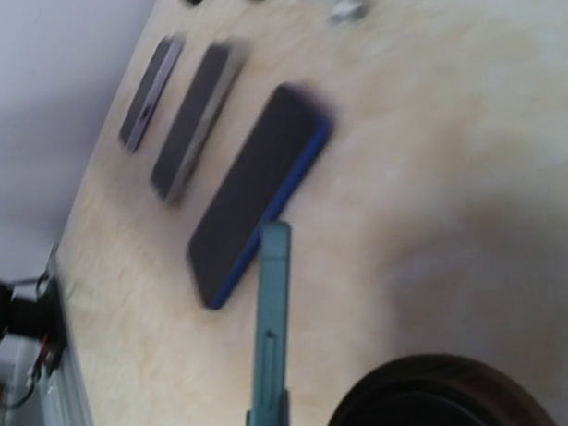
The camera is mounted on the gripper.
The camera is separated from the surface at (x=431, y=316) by 17.4 centimetres.
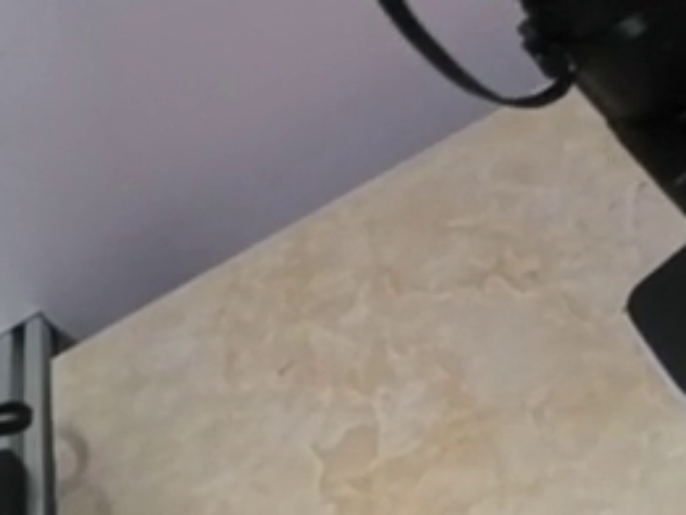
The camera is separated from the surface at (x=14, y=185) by 68.8 centimetres.
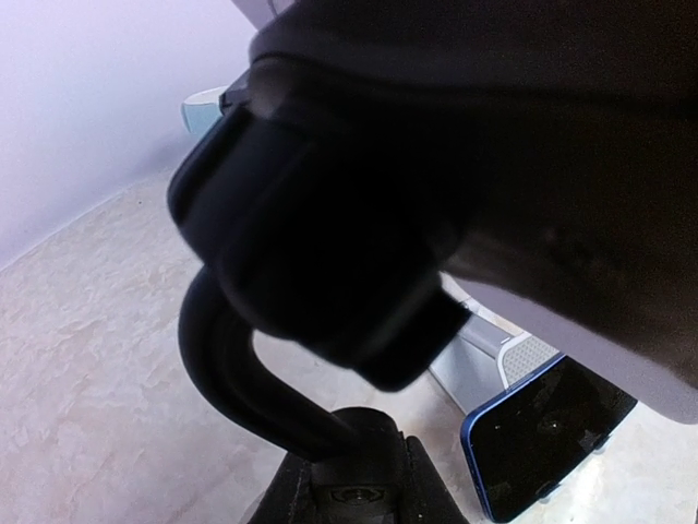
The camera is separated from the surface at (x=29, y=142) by 35.8 centimetres.
